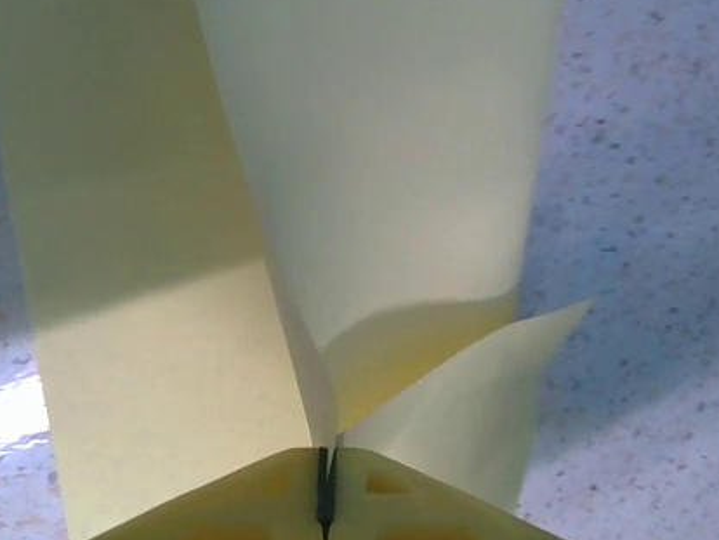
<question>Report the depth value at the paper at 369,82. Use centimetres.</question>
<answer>12.7 centimetres</answer>
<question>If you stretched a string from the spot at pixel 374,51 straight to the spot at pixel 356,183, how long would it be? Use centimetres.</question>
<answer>2.5 centimetres</answer>
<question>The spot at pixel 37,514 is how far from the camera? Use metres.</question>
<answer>0.120 metres</answer>
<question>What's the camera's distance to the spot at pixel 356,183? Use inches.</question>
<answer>5.3 inches</answer>
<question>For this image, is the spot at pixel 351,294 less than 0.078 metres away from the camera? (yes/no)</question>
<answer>no</answer>
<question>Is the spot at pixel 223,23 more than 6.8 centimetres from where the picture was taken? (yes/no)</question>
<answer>yes</answer>
